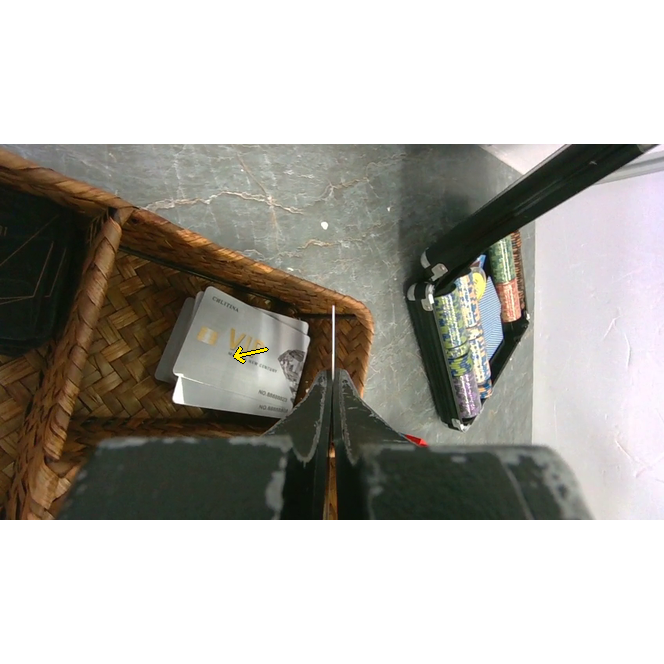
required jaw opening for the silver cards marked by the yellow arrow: 9 centimetres
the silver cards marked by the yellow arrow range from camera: 21 centimetres
